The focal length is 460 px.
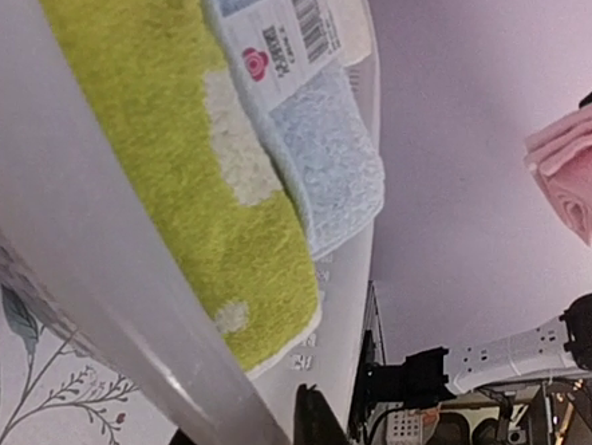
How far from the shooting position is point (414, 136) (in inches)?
28.13

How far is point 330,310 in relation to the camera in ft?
0.55

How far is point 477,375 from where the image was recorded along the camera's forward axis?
60.9 cm

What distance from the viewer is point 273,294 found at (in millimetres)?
108

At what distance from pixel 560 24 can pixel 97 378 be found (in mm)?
721

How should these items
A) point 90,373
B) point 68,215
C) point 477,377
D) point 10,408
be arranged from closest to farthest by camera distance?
point 68,215
point 10,408
point 90,373
point 477,377

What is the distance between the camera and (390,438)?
3.183ft

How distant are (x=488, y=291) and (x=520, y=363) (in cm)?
28.3

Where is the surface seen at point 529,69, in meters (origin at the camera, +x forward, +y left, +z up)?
(0.616, -0.365, 0.226)

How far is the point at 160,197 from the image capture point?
0.08 m

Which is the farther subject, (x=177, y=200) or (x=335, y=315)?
(x=335, y=315)

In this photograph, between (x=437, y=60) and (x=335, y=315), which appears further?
(x=437, y=60)

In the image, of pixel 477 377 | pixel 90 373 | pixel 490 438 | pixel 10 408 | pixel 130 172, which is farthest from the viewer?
pixel 490 438

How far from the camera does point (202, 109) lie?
80mm

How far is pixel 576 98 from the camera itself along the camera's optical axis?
0.62 meters

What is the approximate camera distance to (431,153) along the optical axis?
0.72m

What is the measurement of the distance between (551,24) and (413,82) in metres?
0.24

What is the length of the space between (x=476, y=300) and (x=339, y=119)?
81.3 centimetres

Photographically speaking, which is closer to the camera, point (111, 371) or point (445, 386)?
point (111, 371)

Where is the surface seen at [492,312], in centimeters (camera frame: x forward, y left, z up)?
(86.3, -39.8, -18.8)

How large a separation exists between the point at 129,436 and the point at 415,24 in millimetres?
639

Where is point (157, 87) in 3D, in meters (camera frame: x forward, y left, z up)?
(0.070, 0.023, 0.022)
